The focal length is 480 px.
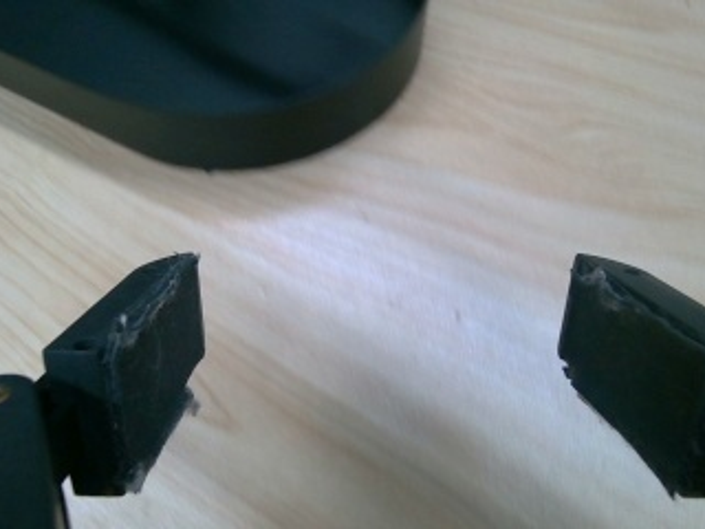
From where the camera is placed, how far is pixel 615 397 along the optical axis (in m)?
0.082

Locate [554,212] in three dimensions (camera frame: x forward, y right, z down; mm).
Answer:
(167, 70, -18)

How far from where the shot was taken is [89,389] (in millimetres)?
63

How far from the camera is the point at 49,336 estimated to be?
0.480ft

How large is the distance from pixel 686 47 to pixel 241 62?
7.46 inches

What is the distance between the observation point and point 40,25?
21.1cm

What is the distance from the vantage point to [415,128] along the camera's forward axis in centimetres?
18.4

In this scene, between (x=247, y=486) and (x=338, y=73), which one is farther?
(x=338, y=73)

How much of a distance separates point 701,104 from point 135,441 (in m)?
0.227

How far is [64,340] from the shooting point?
64mm

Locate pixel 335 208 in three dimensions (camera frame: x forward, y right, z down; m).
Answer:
(0.168, -0.006, -0.020)

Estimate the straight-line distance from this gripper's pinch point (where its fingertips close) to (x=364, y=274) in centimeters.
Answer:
4.4

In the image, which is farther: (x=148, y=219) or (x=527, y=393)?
(x=148, y=219)

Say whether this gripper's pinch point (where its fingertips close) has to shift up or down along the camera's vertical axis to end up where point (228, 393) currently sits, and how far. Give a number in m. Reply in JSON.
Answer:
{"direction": "down", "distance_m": 0.031}

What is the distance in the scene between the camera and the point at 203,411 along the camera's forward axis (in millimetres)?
136

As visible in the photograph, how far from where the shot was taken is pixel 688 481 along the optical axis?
2.73 inches

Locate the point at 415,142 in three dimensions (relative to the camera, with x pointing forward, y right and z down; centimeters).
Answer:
(18.1, 2.4, -4.6)

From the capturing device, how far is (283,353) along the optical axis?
0.472 feet

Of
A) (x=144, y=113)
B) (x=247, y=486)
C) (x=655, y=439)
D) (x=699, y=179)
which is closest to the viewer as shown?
(x=655, y=439)

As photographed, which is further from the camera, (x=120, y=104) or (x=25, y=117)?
(x=25, y=117)

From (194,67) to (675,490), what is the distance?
0.675 feet

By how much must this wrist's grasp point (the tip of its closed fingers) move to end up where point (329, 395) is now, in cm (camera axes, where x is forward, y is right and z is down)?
(2.6, -1.3, 3.1)

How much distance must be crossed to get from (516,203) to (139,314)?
134 millimetres

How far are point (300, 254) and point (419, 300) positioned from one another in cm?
4.2

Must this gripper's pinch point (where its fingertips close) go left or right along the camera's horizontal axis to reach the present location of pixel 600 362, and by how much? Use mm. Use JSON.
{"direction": "right", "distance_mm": 37}

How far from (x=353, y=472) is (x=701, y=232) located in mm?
140

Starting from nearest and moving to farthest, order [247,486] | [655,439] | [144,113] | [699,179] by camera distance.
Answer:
[655,439] < [247,486] < [144,113] < [699,179]
